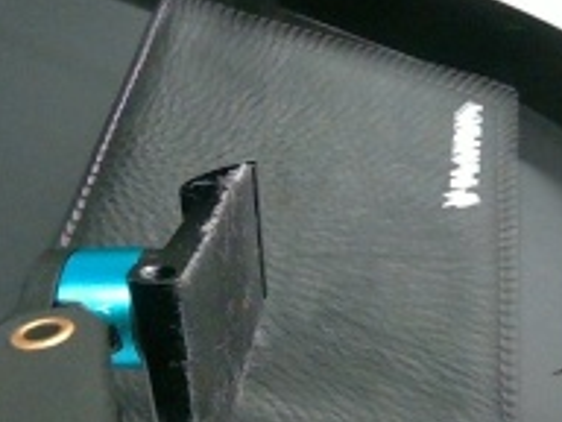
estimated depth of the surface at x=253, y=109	0.159 m
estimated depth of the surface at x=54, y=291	0.083 m
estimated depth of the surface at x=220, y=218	0.089 m
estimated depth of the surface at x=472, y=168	0.156 m
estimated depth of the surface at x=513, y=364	0.129 m
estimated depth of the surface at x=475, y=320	0.132 m
